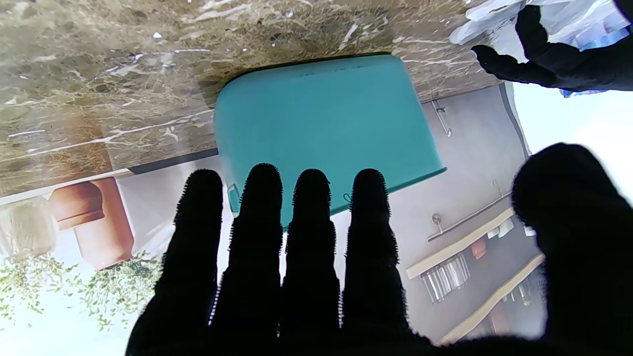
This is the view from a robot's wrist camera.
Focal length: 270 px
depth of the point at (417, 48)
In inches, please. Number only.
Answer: 12.9
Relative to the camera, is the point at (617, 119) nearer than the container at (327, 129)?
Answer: no
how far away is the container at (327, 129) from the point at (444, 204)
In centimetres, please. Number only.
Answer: 70.4
